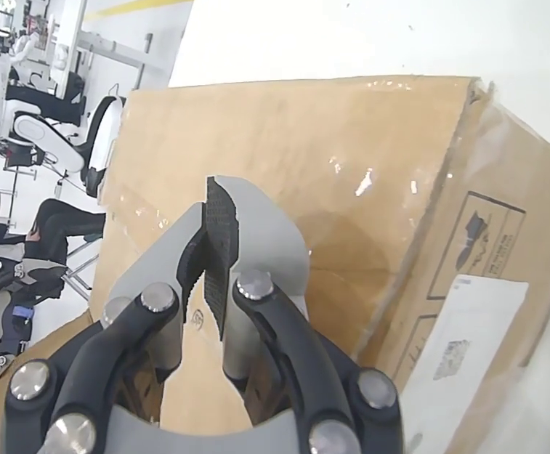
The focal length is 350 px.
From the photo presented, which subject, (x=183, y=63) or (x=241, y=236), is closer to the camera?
(x=241, y=236)

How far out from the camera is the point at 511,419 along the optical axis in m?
0.215

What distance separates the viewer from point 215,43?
51.6 centimetres

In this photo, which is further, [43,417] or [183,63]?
[183,63]

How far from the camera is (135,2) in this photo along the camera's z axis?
9.071 feet

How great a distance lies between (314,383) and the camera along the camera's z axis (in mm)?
70

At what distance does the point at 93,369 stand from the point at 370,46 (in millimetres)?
324

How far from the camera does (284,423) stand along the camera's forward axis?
0.213ft

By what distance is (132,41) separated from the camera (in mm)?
2742

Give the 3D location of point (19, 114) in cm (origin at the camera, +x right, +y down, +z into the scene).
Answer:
(-136.4, -60.0, 162.0)

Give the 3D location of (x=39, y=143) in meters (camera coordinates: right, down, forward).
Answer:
(-1.290, -0.453, 1.694)

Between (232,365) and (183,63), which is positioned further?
(183,63)

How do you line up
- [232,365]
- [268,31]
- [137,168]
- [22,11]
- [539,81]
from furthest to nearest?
[22,11]
[268,31]
[137,168]
[539,81]
[232,365]

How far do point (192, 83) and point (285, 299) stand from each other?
55.8cm

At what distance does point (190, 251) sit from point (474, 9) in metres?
0.262

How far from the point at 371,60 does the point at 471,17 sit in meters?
0.079

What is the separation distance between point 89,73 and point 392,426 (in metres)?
4.478

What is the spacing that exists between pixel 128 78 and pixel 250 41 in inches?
103.13

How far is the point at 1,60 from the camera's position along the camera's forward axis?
1402mm

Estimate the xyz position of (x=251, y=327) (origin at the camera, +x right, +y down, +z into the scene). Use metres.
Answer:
(-0.006, 0.024, 0.085)

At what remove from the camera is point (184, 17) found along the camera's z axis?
2.002 m

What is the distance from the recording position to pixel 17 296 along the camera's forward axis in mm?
366

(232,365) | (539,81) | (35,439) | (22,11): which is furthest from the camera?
(22,11)
